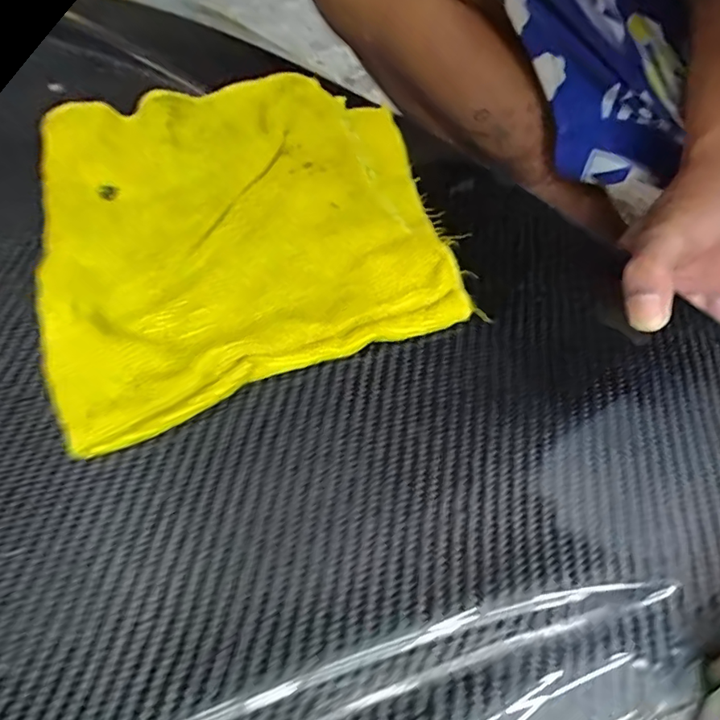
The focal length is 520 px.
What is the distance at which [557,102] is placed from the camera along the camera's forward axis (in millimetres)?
338

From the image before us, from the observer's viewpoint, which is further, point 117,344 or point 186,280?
point 186,280

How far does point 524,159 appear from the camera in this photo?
375 mm

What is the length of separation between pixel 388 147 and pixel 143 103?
14.1cm

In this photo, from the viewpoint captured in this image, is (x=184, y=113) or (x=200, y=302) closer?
(x=200, y=302)

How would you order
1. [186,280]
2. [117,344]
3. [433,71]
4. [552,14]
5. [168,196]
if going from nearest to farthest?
[117,344] → [186,280] → [168,196] → [552,14] → [433,71]

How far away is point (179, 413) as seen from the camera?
207 millimetres

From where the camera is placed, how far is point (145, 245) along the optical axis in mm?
250

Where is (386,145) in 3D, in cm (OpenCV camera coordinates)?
(1.6, -13.0, 31.6)

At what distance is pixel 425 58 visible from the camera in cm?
35.0

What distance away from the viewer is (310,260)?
24.9cm

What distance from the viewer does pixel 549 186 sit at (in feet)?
1.277

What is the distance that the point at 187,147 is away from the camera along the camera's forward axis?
0.284 metres

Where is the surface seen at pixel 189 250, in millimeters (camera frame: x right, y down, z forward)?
(-82, -52, 250)

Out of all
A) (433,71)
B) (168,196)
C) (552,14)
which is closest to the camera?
(168,196)

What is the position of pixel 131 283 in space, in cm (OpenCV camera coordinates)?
(-10.5, -3.5, 23.9)

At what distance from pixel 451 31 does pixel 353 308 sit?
0.222m

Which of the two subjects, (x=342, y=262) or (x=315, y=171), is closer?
(x=342, y=262)

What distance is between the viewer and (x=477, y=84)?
346 millimetres

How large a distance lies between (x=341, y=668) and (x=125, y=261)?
0.197 m

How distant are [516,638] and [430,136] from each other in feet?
1.140

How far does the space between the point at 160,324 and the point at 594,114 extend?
0.304m
